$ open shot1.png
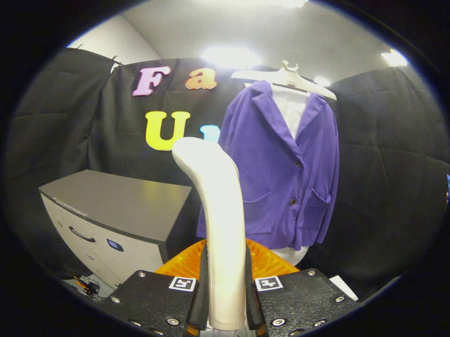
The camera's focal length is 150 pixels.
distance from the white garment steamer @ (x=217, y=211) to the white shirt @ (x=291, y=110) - 41.7 cm
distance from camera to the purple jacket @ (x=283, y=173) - 39.1 cm
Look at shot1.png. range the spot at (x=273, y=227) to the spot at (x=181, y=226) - 25.1 cm
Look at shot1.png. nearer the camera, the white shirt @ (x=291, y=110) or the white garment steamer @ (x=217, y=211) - the white garment steamer
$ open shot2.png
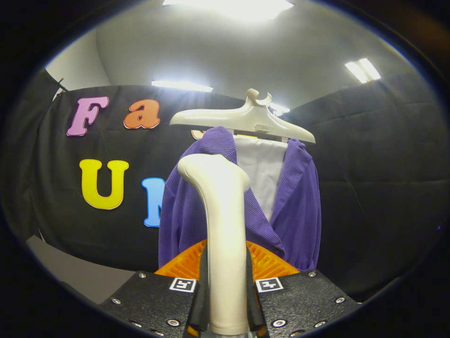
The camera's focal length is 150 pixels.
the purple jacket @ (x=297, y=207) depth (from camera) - 28.8 cm
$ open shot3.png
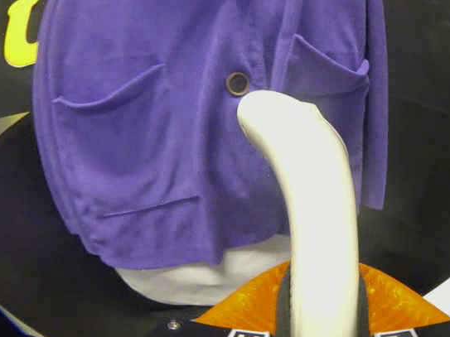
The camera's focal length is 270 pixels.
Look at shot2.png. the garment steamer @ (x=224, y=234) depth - 10.9 cm
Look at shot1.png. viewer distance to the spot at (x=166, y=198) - 37.8 cm
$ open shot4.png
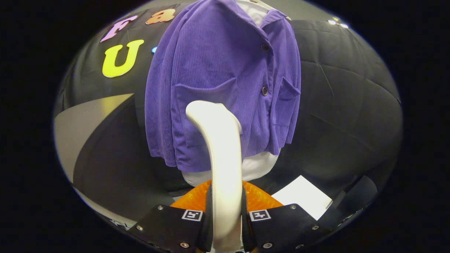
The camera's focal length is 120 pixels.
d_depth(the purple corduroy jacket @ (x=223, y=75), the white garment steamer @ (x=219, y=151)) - 9.1 cm
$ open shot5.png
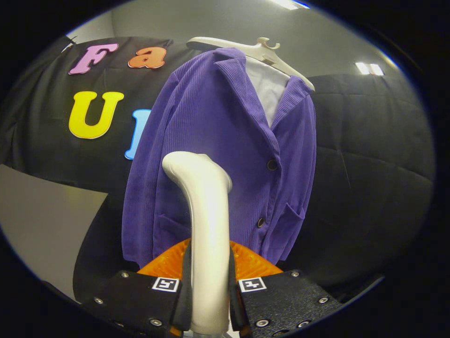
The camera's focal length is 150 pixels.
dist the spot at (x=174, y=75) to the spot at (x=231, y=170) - 21.8 cm
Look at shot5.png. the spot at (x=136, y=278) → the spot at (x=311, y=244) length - 79.8 cm
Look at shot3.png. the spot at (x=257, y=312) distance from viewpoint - 9.3 cm
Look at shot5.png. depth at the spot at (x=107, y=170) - 61.8 cm
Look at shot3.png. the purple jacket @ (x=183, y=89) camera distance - 22.9 cm
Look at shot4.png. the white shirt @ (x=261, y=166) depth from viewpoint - 35.3 cm
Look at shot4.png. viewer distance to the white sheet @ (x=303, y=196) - 42.9 cm
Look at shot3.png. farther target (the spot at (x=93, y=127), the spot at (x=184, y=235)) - the spot at (x=184, y=235)
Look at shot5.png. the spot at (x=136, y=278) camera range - 5.3 cm
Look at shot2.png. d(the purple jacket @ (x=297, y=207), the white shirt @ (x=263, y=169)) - 11.7 cm
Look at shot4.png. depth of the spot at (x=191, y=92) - 20.2 cm
